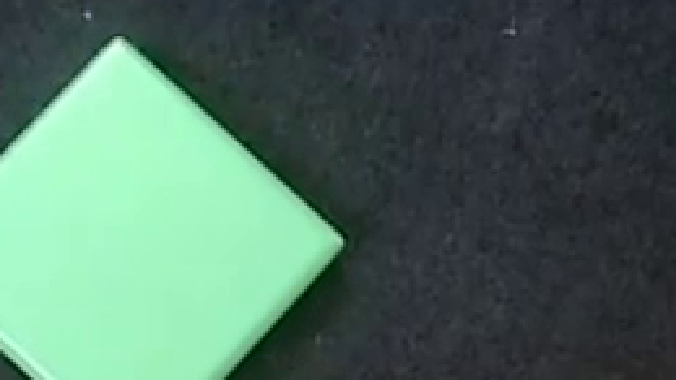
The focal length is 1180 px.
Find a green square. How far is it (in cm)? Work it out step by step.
Pixel: (123, 253)
Edges: (9, 147), (242, 359)
Apparent span = √((242 − 9)² + (359 − 147)²) = 315 px
True span ≈ 3.5 cm
Depth = focal length × true span ÷ apparent span = 1180 × 3.5 ÷ 315 = 13.1 cm
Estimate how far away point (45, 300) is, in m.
0.129
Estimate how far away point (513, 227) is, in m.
0.146
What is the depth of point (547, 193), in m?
0.147
